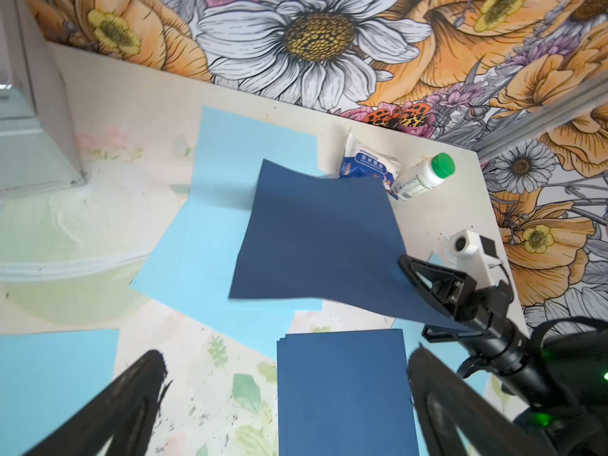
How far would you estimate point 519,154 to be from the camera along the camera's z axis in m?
0.664

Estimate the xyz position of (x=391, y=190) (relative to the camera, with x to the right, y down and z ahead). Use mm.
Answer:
(170, -70, 512)

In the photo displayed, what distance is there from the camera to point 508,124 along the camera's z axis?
646 mm

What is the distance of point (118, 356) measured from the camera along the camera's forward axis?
10.96 inches

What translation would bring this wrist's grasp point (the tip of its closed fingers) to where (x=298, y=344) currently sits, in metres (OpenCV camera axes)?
(-0.003, 0.106, 0.270)

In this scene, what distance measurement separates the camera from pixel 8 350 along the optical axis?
243 millimetres

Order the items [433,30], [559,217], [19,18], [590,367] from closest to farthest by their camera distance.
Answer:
[19,18], [590,367], [433,30], [559,217]

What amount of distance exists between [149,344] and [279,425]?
0.188 m

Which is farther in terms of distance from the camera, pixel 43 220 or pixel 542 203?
pixel 542 203

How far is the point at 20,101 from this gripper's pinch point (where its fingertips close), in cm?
26.5

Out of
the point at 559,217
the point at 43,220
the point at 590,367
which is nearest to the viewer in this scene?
the point at 590,367

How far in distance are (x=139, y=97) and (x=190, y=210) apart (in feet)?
0.592

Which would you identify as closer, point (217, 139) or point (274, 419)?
point (274, 419)

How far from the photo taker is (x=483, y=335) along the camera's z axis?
281mm

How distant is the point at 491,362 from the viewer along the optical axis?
294mm

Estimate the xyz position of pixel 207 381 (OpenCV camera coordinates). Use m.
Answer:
(-0.118, 0.173, 0.308)

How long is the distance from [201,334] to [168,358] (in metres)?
0.043

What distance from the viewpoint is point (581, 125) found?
566 millimetres

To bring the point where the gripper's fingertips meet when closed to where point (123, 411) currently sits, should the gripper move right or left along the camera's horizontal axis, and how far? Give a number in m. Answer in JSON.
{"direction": "left", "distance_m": 0.046}

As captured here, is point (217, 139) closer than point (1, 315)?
No

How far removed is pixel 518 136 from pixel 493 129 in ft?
0.188

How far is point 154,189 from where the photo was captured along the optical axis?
34.0cm

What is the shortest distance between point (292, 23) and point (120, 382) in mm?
419

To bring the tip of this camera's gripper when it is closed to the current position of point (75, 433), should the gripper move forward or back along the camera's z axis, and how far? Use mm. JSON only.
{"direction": "back", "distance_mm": 38}

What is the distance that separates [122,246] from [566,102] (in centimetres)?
86.6

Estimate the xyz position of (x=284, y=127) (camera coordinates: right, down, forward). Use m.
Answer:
(-0.038, -0.172, 0.460)

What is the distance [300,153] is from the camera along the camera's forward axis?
18.08 inches
